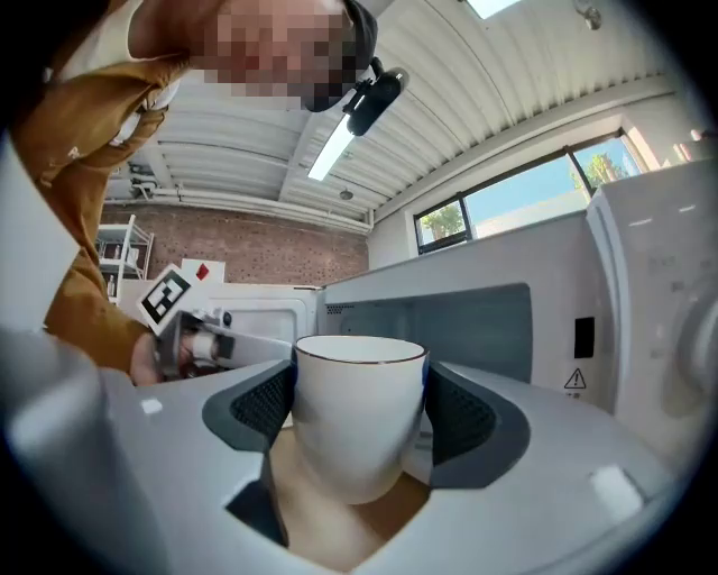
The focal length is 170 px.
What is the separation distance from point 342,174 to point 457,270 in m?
2.587

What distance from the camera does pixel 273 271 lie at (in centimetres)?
255.2

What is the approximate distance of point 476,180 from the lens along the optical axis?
187.0 centimetres

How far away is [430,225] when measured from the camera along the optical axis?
2.657 meters

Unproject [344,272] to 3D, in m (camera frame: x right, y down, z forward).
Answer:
(-0.309, -0.200, 3.294)

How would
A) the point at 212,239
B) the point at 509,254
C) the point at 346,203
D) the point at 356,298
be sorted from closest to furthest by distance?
the point at 509,254 < the point at 356,298 < the point at 212,239 < the point at 346,203

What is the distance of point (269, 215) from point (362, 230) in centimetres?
171.2

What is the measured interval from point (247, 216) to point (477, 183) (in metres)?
3.570

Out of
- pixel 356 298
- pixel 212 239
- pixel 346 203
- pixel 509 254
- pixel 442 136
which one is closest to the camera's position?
pixel 509 254

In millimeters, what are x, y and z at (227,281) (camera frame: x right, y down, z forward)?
(-1970, -18, 2133)

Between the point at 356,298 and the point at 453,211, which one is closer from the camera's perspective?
the point at 356,298

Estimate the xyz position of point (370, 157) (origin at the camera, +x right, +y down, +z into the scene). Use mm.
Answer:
(129, -1615, 1912)

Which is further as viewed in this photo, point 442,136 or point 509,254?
point 442,136

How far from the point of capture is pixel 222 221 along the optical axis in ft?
7.107

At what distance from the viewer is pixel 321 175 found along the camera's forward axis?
5.700 ft

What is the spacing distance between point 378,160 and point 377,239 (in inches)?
60.72

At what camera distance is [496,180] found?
172.5 cm

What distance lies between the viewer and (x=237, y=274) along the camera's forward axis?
2232 millimetres

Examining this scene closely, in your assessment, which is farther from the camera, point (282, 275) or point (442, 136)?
point (282, 275)

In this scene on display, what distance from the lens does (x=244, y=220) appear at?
236.9 cm

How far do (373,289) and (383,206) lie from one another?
3.174 m

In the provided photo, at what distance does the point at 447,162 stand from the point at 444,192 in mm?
439

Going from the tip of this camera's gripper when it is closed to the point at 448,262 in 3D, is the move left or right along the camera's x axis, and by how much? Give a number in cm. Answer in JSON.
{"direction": "right", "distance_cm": 7.6}

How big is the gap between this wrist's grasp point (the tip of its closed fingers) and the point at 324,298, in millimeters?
194

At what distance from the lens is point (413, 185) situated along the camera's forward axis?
2438mm

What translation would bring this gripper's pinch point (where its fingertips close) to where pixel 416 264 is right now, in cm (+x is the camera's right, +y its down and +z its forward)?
(5.7, -6.9, 4.2)
